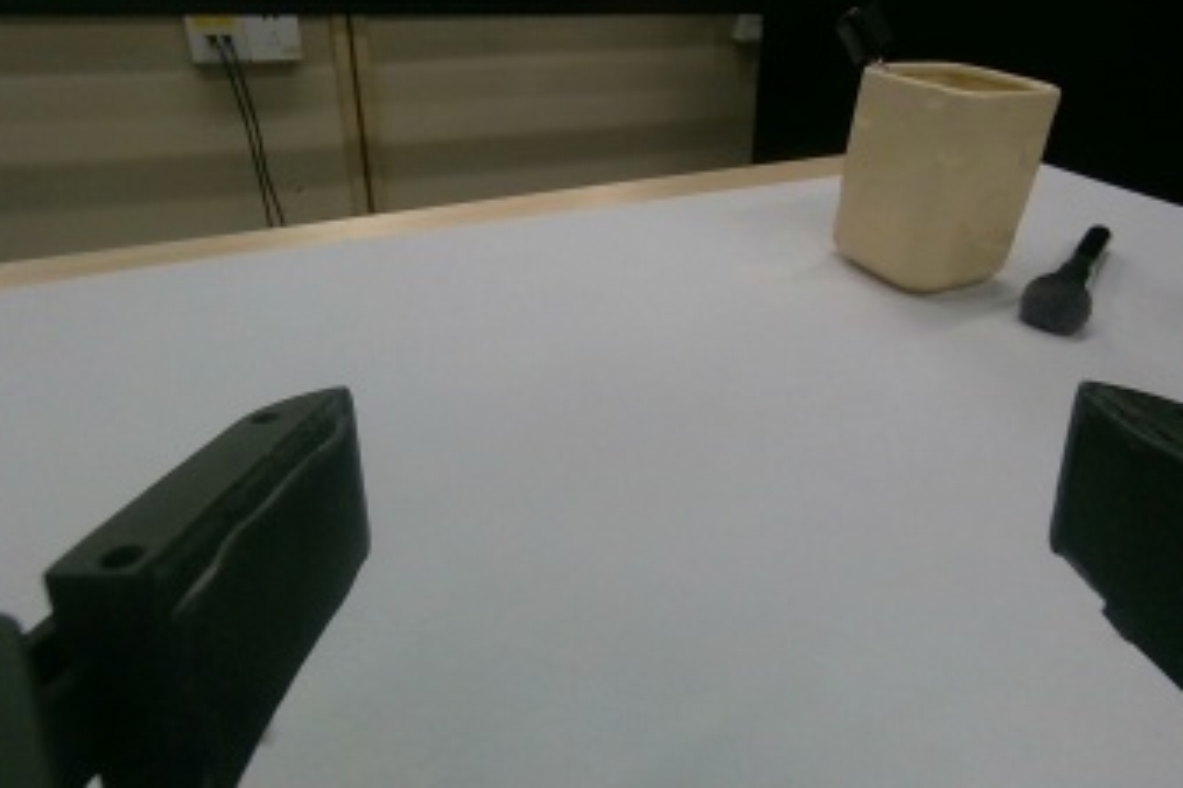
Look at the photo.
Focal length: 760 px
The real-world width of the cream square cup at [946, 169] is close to 100 millimetres.
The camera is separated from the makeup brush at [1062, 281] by 388 millimetres.
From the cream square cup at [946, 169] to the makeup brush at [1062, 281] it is 84 millimetres.
